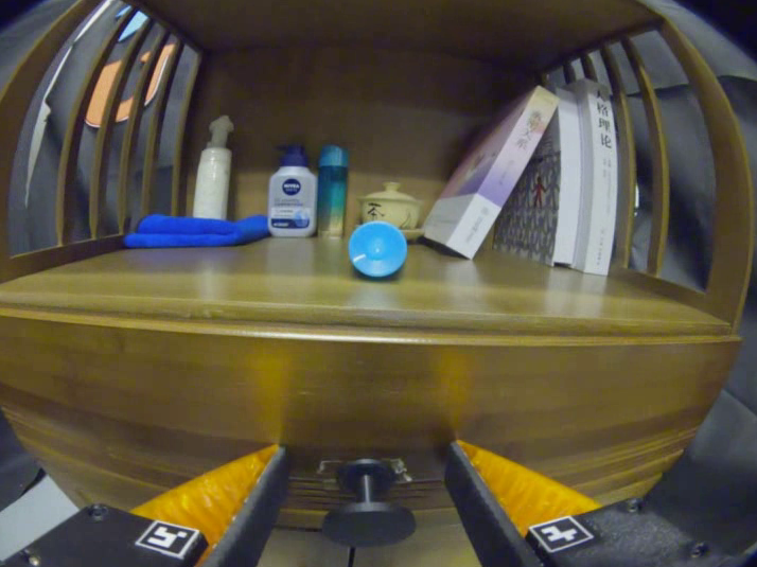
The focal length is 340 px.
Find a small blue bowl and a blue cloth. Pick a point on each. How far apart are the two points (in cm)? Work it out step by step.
Small blue bowl: at (377, 246), depth ~ 17.3 cm
Blue cloth: at (165, 230), depth ~ 30.2 cm
Gap across the image ~ 22.3 cm
Depth gap = 30.2 - 17.3 = 12.9 cm
Distance = sqrt(gap across the image**2 + depth gap**2) = sqrt(22.3**2 + 12.9**2) = 25.8 cm
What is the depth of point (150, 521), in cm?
6.2
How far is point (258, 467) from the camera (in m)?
0.12
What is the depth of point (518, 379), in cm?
12.5
